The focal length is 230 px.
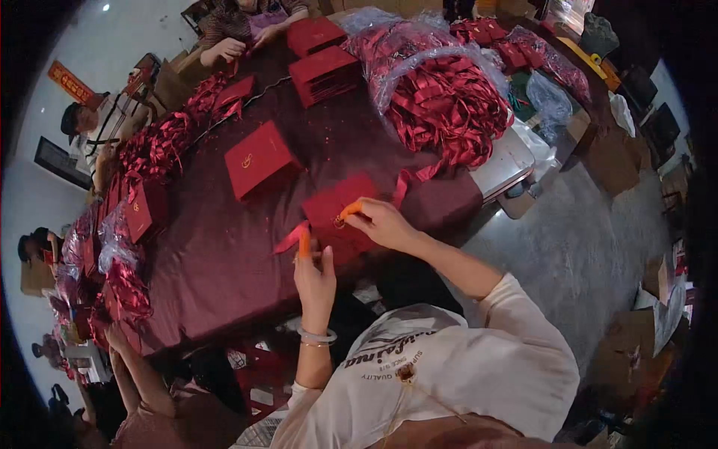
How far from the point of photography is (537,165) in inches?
23.48

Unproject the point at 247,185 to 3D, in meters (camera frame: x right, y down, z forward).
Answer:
(-0.216, -0.089, 0.433)

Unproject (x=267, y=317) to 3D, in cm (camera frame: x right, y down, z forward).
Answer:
(-54.7, 57.0, 132.7)

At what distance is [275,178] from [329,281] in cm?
26.9

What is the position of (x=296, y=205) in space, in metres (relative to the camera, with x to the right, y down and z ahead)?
(-0.110, -0.046, 0.449)

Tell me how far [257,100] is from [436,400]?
2.542 ft

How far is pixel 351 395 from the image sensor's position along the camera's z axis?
229mm

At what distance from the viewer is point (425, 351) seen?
0.845ft

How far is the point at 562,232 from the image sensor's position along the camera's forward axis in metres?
1.040

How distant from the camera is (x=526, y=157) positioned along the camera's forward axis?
407mm

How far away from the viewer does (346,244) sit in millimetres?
410

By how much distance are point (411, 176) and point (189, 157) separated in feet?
2.103

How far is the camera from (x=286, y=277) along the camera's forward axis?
42.0 cm

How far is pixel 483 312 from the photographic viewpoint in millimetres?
337

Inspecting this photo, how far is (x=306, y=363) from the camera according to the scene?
337 mm
